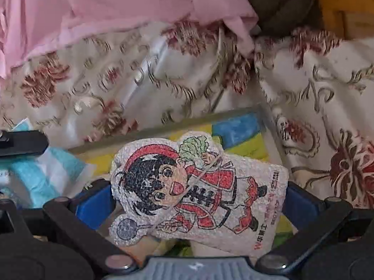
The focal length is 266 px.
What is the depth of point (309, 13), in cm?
52.3
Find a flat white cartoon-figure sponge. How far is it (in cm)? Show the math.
Position in the image: (194, 194)
Edges: (193, 242), (202, 132)
Size in the image = sqrt((202 - 193)^2 + (242 - 132)^2) = 110 px
Real size: about 5.3 cm
Depth = focal length * real size / size in the image = 266 * 5.3 / 110 = 12.8 cm
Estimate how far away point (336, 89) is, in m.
0.265
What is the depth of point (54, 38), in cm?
64.5
